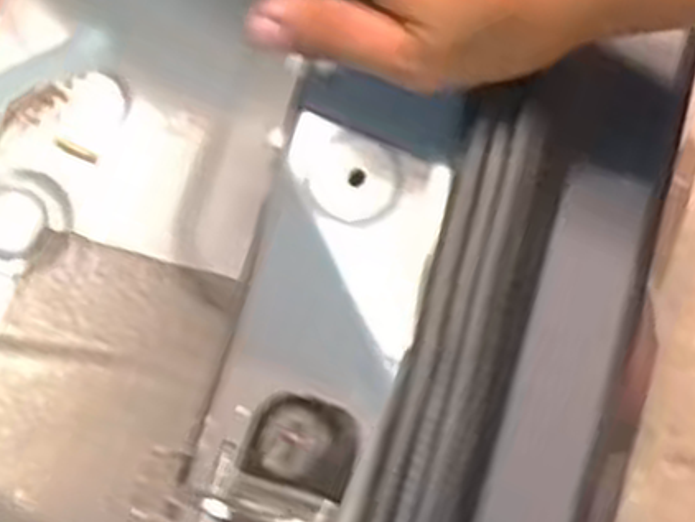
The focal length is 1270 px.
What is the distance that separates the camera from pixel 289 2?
45.7 centimetres

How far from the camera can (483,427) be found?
0.471 m

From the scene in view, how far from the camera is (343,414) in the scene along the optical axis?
489 mm

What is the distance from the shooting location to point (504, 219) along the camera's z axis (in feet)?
1.575

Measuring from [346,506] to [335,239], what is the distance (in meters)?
0.101

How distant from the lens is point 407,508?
0.465 m

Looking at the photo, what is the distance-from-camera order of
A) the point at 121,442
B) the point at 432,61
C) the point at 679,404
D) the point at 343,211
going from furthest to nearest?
the point at 679,404
the point at 121,442
the point at 343,211
the point at 432,61

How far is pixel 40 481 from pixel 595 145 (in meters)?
0.336

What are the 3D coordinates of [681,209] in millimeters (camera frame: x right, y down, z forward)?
(297, -46, 1140)

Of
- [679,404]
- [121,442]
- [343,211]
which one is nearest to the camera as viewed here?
[343,211]

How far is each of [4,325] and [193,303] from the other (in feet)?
0.343

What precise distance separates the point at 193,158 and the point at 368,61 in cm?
25.9

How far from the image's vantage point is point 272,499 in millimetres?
490

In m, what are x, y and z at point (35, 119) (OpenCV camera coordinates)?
(-0.174, -0.079, 0.706)

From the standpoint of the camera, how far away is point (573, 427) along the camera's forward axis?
0.517m

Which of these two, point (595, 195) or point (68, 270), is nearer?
point (595, 195)

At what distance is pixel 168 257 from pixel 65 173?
0.077 meters

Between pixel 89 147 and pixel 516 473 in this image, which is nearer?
pixel 516 473

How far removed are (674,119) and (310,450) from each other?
21.1 centimetres

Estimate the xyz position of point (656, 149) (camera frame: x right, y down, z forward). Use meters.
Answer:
(0.129, -0.047, 0.535)

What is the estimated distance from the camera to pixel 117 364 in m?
0.675

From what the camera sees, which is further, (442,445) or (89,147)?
(89,147)

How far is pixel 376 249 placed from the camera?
48.9 cm
